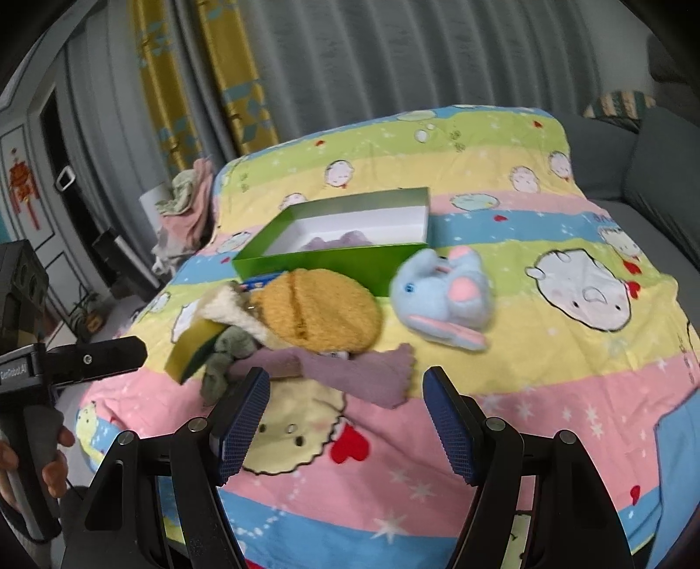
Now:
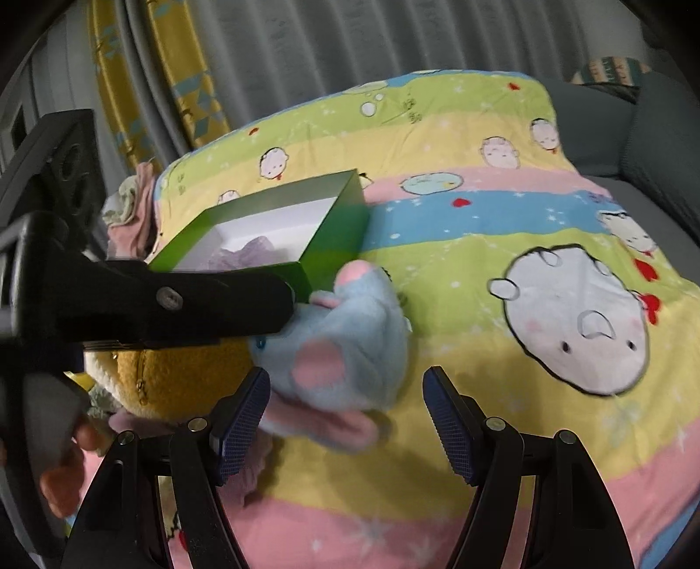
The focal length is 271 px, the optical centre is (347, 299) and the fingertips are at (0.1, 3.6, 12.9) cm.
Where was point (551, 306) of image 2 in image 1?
[565, 283]
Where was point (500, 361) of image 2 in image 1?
[538, 309]
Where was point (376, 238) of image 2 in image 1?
[443, 239]
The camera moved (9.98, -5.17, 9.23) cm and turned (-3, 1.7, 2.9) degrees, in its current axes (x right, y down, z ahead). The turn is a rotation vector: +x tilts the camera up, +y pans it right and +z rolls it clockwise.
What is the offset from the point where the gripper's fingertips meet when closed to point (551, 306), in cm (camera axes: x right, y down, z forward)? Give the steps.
Match in image 1: (565, 283)
Lens distortion: too large to triangulate
Depth ≈ 16.7 cm
Right of the camera ≈ 15.9 cm
Down from the camera ≈ 0.5 cm
Offset = (right, down, depth) - fingertips = (15.9, 0.5, 16.7) - (0.1, 3.6, 12.9) = (15.8, -3.1, 3.8) cm
Would closing now pinch that exact spot? no
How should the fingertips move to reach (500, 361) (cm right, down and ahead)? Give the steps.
Match in image 1: (538, 309)
Lens distortion: too large to triangulate
Depth ≈ 15.2 cm
Right of the camera ≈ 9.9 cm
Down from the camera ≈ 4.0 cm
Offset = (right, down, depth) - fingertips = (9.9, 4.0, 15.2) - (0.1, 3.6, 12.9) = (9.8, 0.4, 2.3) cm
Would closing now pinch that exact spot? no
